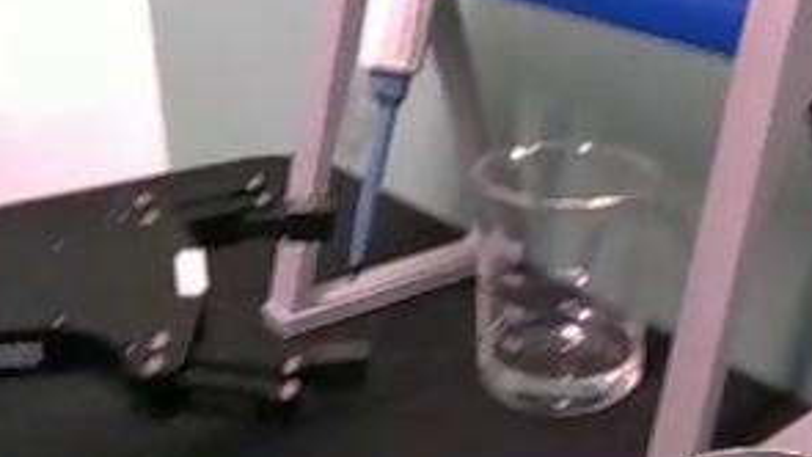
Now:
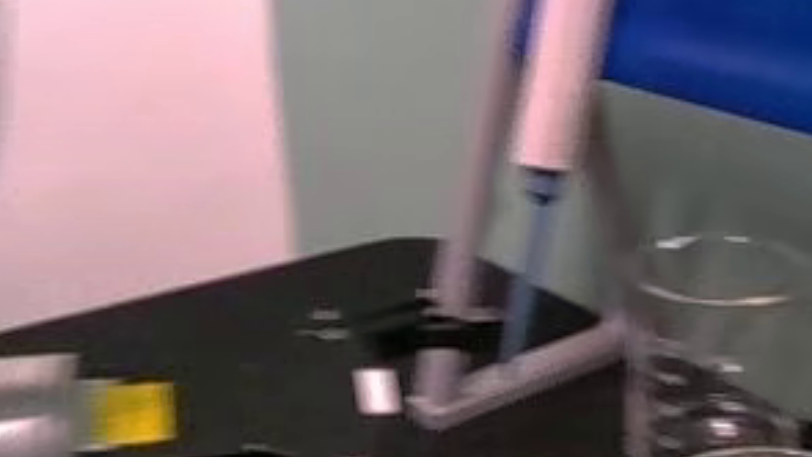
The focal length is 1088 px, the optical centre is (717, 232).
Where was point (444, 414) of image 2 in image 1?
[293, 320]
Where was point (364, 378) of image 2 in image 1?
[181, 262]
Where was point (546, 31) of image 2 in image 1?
out of view
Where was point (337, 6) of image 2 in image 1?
out of view
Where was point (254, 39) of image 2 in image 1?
out of view
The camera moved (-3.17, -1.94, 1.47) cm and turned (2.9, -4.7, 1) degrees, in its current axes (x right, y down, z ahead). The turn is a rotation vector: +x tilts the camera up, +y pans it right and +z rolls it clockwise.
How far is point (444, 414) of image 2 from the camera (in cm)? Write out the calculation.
Match in image 1: (293, 320)
Lens distortion: small
Without the rotation = (293, 320) rotated by (-2.9, 4.7, -1) degrees = (393, 379)
Parallax in x = 393 - 444 = -51 px
Pixels from centre = 393 - 717 = -324 px
Depth = (focal length * move right - pixels from centre * move ahead) / parallax = (1088 * (-3.17) - (-324) * 1.47) / (-51) = (-3448.96 - (-476.28)) / (-51) = -2972.68 / (-51) = 58.3 cm
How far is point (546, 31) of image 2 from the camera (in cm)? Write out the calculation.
Match in image 1: out of view, so can't triangulate
Depth ≈ 50.9 cm
